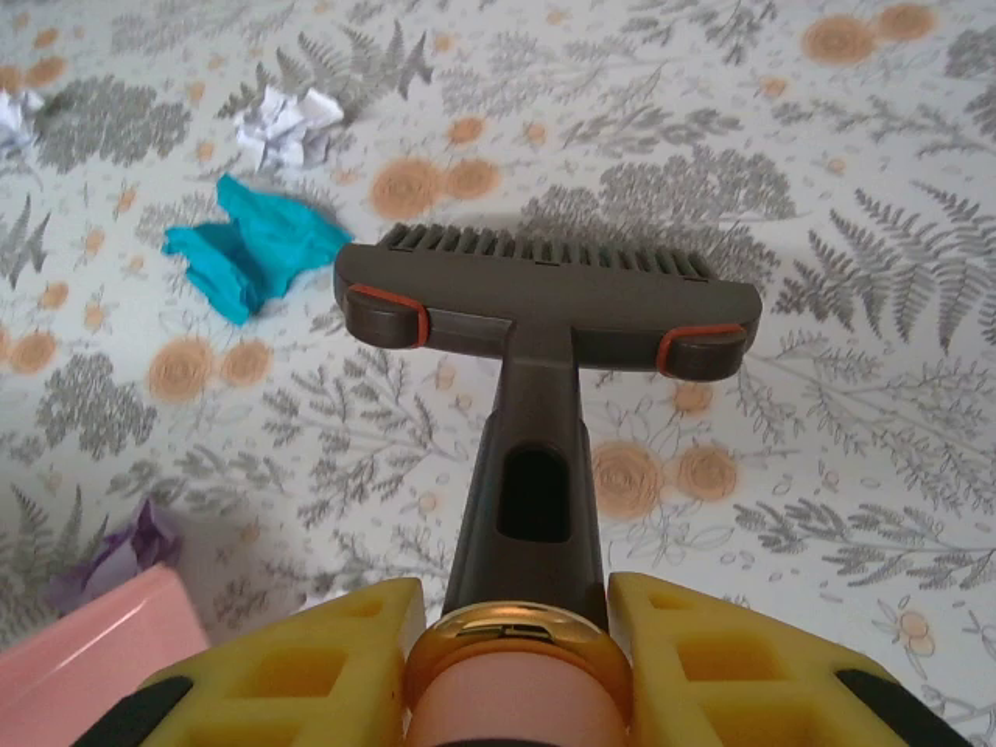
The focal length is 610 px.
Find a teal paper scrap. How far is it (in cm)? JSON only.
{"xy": [252, 252], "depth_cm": 36.1}
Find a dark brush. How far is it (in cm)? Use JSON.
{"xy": [548, 304], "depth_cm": 18.5}
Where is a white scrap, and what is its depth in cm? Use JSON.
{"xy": [288, 125], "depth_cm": 37.1}
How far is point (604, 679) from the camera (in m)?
0.07
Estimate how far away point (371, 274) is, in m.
0.19
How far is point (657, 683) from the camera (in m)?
0.06
